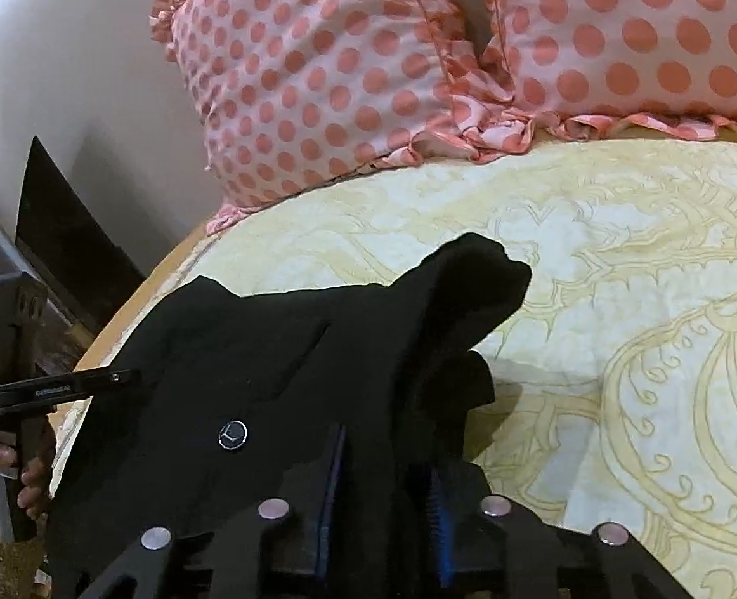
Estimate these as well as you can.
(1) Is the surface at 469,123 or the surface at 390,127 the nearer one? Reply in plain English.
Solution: The surface at 469,123, it seems.
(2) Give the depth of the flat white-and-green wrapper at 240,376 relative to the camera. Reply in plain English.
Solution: This photo doesn't show any flat white-and-green wrapper.
